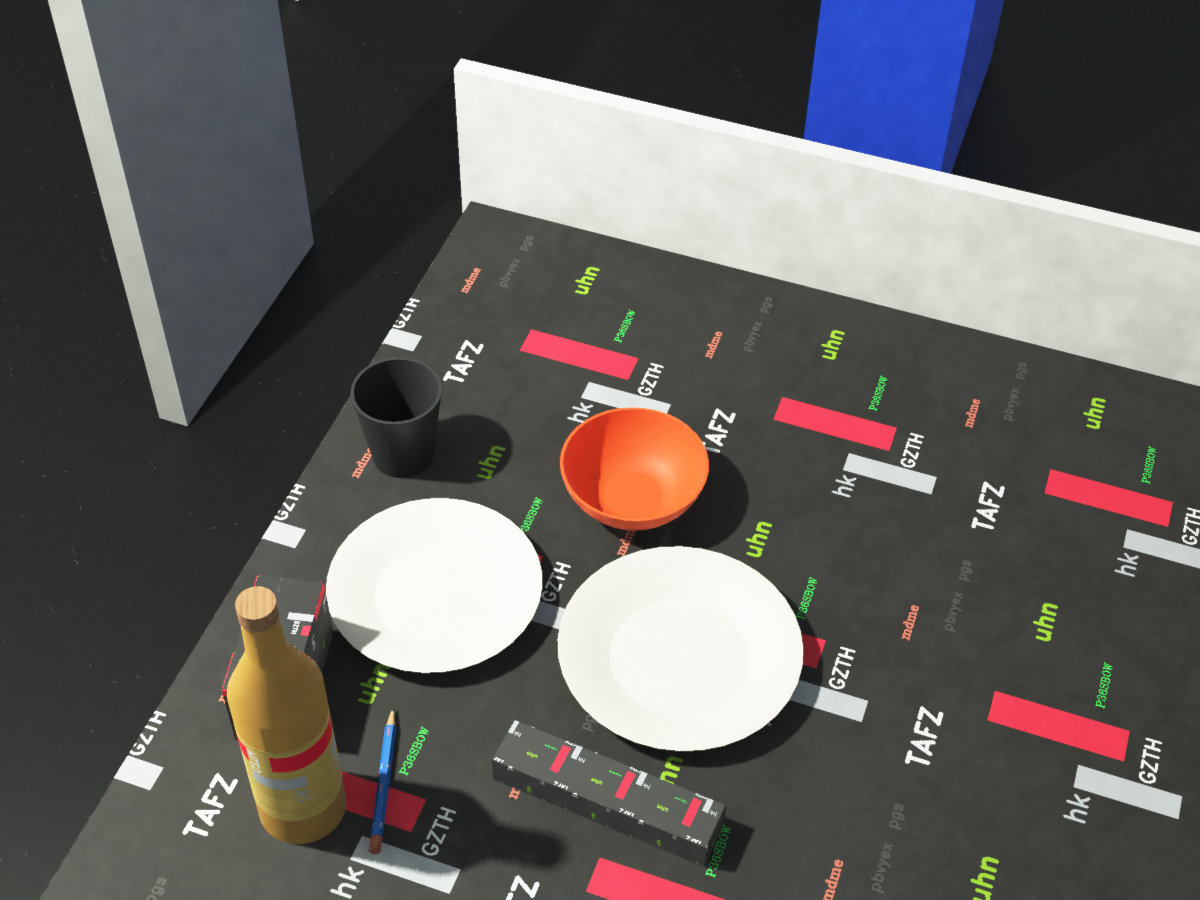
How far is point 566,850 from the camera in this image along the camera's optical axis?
4.923ft

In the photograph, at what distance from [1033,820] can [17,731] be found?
5.457 ft

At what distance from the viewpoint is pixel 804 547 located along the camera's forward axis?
5.635 ft

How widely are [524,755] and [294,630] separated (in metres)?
0.232

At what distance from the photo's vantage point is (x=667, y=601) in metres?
1.668

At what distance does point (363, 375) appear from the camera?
1.731m

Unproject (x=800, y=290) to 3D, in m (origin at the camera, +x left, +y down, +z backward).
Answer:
(-0.224, -0.178, -1.953)

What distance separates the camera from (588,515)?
1.740 metres

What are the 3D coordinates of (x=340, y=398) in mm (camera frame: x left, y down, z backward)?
(455, -90, -3065)

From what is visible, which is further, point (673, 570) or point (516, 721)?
point (673, 570)

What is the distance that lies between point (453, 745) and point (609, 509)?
303 mm

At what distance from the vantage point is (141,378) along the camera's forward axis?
3.090m

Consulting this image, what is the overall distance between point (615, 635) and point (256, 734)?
39.6 cm

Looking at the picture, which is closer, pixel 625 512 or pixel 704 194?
pixel 625 512

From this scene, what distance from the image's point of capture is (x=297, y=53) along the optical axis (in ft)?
12.159

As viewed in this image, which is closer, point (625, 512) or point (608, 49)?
point (625, 512)

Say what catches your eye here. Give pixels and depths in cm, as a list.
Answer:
- plate (680, 648): 163.3 cm
- pencil (383, 785): 152.8 cm

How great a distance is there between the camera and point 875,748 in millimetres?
1570
